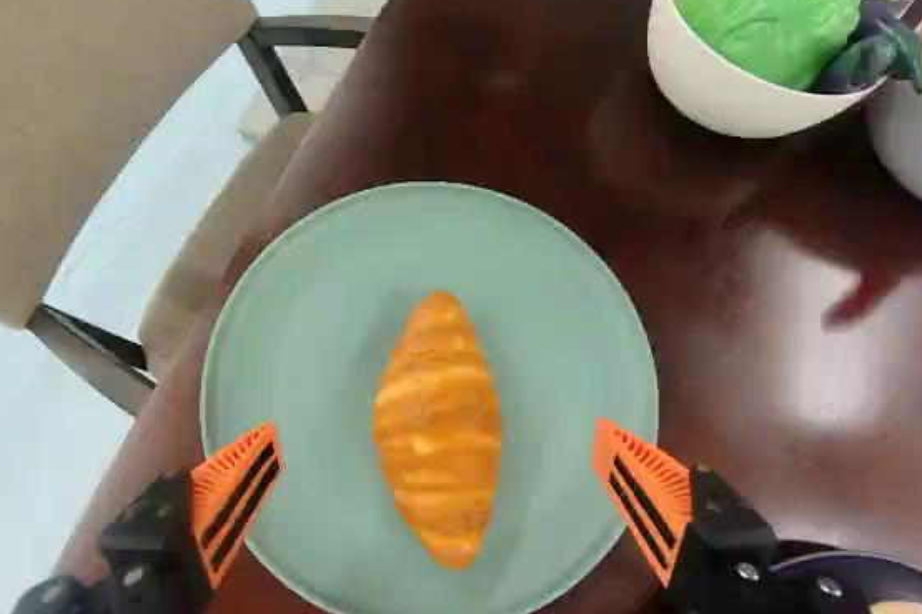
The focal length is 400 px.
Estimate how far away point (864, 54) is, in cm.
21.5
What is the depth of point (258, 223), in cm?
27.1
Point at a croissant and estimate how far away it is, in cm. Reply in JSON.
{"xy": [438, 428], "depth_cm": 19.1}
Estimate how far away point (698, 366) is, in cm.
25.4
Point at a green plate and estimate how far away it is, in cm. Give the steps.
Position in the image: (563, 303)
Edge pixels: (200, 403), (656, 415)
Span in the image = √((656 - 200)² + (415 - 403)²) = 456 px
Physical span ≈ 25.8 cm
Distance = focal length · physical span / span in the image = 400 · 25.8 / 456 = 22.6 cm
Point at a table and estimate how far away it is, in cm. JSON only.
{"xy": [530, 54], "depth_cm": 32.3}
